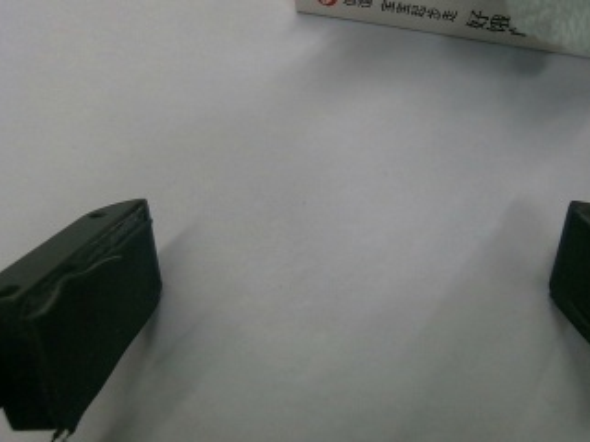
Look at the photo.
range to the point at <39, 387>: 55 mm
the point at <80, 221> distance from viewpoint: 76 mm
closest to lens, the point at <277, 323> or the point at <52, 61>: the point at <277, 323>
